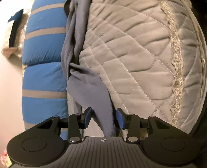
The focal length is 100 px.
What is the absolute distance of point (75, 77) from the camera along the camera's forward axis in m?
0.265

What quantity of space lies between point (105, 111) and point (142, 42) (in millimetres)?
116

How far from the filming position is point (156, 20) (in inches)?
3.55

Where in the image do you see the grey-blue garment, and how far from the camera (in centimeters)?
(93, 90), 19.7 centimeters

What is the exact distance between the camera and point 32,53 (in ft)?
1.550

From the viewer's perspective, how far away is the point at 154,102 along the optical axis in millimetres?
106

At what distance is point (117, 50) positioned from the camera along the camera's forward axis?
15.6 cm

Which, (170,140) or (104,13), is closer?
(170,140)

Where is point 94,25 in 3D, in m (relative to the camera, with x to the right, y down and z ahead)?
(-0.025, -0.160, 0.235)

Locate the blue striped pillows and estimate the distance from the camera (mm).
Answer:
(44,80), 494 mm

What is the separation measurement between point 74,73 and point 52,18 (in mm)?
508

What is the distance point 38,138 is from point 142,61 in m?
0.133

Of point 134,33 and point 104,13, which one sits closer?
point 134,33

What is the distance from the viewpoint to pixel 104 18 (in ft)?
0.620

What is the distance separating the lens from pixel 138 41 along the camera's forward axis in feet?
0.387

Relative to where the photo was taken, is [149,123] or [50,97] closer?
[149,123]

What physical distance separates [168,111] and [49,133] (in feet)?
0.389

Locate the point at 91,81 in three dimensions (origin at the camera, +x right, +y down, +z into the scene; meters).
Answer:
(-0.027, -0.005, 0.217)

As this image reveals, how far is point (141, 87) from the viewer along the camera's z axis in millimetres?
121
